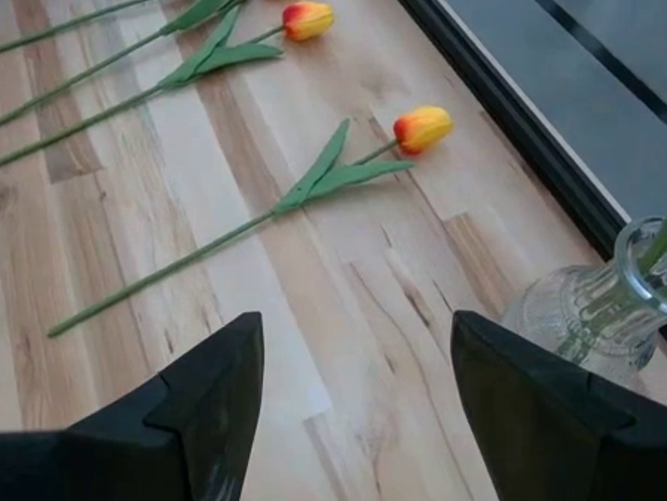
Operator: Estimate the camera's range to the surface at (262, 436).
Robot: About 28.4 centimeters from the camera.
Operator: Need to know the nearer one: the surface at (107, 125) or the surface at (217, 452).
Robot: Closer: the surface at (217, 452)
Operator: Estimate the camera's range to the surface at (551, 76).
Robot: Looks like 173.9 centimeters.
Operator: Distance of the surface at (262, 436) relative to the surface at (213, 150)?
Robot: 22.1 centimeters or so.
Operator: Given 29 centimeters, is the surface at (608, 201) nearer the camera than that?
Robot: no
